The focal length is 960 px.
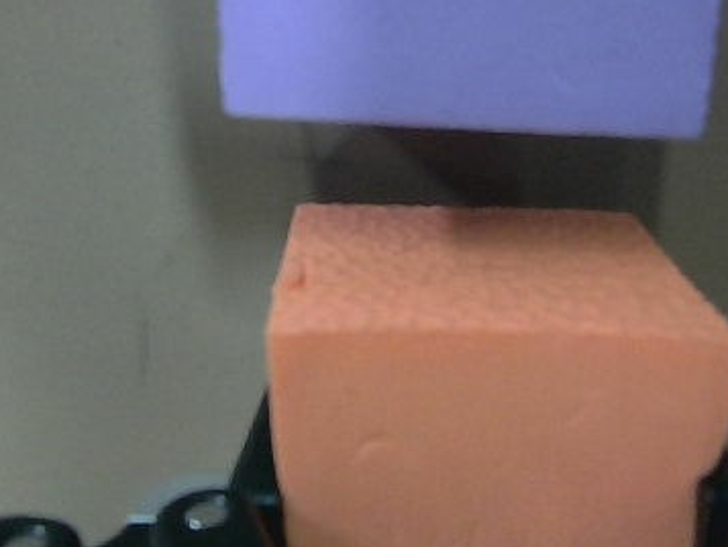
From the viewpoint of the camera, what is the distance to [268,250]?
7.60 inches

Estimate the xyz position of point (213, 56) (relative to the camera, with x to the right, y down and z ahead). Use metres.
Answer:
(-0.029, -0.041, 0.181)

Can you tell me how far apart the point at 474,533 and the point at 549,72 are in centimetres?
5.8

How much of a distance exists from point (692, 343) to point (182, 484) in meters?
0.132

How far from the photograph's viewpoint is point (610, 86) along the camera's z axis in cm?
11.7

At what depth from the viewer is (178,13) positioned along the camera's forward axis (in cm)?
17.9

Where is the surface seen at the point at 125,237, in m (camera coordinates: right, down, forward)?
(-0.048, -0.007, 0.195)

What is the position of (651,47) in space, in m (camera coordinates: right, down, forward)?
(0.036, -0.028, 0.115)

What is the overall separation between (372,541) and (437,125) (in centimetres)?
5.3

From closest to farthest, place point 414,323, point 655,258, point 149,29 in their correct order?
point 414,323 < point 655,258 < point 149,29

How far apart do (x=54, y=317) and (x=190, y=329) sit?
0.029 meters

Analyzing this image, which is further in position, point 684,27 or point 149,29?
point 149,29

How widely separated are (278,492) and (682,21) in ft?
0.253

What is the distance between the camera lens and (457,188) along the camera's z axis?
0.186 metres

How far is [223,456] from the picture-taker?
8.26 inches

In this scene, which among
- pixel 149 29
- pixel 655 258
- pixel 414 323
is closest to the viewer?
pixel 414 323

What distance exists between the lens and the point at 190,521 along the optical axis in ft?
0.363

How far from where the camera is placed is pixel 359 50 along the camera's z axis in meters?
0.119

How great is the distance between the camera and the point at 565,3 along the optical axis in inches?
4.51

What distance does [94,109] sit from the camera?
0.186 meters

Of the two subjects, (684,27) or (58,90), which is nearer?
(684,27)

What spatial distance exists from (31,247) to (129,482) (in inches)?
2.19

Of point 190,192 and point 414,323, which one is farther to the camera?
point 190,192
